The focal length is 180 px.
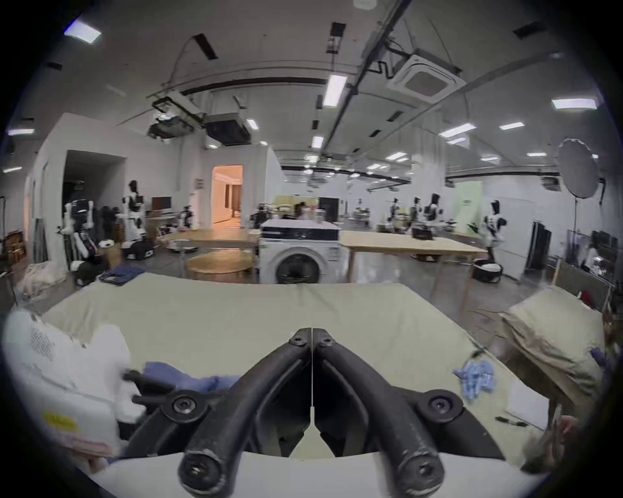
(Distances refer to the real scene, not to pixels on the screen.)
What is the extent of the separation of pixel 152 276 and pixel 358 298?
1.235 meters

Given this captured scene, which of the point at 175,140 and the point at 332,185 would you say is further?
the point at 332,185

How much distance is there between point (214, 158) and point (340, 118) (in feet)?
14.528

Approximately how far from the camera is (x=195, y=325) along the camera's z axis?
21.64 inches

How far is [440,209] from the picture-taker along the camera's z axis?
10.976ft

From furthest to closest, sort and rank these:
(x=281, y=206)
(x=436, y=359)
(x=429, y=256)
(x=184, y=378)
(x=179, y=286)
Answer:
(x=281, y=206)
(x=429, y=256)
(x=179, y=286)
(x=436, y=359)
(x=184, y=378)

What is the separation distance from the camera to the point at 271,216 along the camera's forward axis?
109.38 inches

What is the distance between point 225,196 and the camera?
6319 mm

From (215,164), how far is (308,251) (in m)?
6.141

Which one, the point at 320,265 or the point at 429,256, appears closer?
the point at 320,265

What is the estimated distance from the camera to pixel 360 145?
7979 millimetres

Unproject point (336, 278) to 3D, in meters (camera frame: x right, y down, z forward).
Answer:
(0.196, 0.236, 1.437)

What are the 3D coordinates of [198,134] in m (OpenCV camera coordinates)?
(-3.782, -3.840, 4.610)

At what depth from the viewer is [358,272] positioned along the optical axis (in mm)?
3108

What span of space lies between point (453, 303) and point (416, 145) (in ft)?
19.805

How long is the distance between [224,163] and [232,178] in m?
0.725

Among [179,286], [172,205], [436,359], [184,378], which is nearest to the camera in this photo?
[184,378]

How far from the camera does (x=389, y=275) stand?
3.004 metres

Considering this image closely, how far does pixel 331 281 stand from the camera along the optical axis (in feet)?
4.716

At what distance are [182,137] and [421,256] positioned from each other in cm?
787.2

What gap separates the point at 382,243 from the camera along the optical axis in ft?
4.818

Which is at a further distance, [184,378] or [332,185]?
[332,185]

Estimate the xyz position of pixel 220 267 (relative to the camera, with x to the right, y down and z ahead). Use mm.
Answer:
(-836, 171, 1566)
